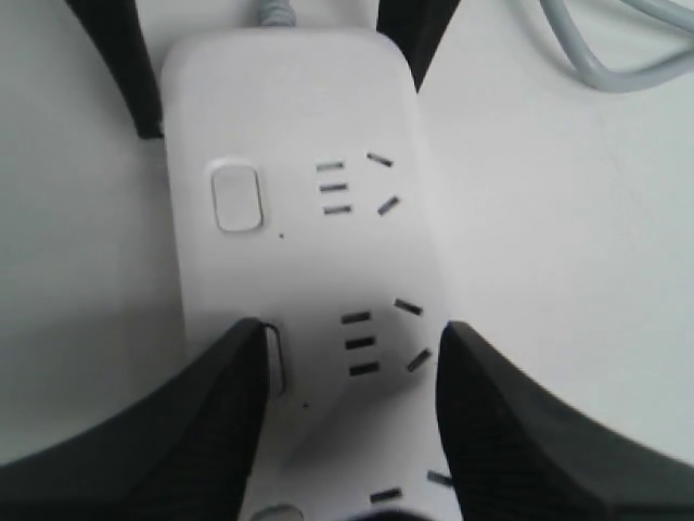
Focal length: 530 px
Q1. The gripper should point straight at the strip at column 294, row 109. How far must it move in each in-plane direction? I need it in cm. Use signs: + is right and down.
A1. -1.5, -5.6

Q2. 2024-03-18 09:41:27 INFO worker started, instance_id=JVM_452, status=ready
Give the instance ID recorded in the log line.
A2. The instance ID is JVM_452.

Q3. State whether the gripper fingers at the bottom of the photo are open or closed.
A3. The gripper fingers are open, with a clear gap between them.

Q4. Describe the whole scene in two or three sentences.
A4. A white power strip with rounded corners lies on a plain, light surface, showing groups of dark socket slots and a column of buttons or switches along its left side. A grey cord leaves its top end, and a loop of grey cable is visible in the upper right. Dark gripper fingers reach in from the bottom, and another pair of dark, finger-like parts flanks the top end of the strip.

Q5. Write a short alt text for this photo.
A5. A white power strip with a grey cord lies on a pale surface, with dark gripper fingers reaching in from the top and bottom.

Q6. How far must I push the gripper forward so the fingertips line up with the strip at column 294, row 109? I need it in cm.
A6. 4.3

